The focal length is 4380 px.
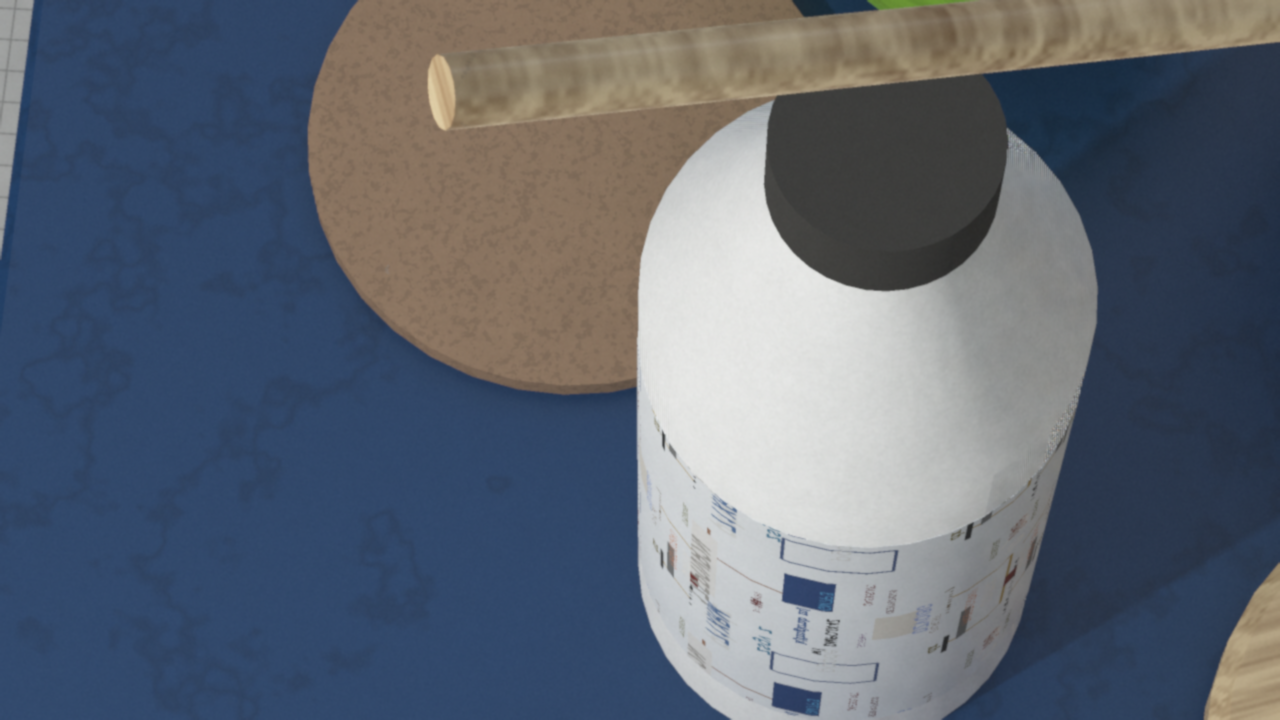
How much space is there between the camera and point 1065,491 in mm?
699

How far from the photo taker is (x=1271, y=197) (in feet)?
2.35

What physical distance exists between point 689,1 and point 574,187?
0.126 feet

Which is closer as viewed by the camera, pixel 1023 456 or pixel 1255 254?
pixel 1023 456

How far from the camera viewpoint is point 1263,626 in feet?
2.22

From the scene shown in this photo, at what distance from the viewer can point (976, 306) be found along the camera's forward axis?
1.845 ft

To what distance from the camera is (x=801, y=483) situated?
22.72 inches

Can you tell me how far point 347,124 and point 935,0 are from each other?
10.1cm

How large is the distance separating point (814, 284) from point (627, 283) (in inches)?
5.99

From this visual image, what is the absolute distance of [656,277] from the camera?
0.58 m

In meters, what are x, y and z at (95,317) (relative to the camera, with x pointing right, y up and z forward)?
(-0.088, 0.007, 0.710)

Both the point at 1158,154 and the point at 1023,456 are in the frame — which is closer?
the point at 1023,456

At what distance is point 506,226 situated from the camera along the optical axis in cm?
71.1

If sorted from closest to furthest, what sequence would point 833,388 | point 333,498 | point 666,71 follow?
point 666,71 → point 833,388 → point 333,498

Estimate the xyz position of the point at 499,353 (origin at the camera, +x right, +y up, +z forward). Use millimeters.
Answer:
(-23, 1, 703)

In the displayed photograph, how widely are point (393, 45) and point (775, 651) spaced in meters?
0.14

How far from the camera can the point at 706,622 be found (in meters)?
0.65
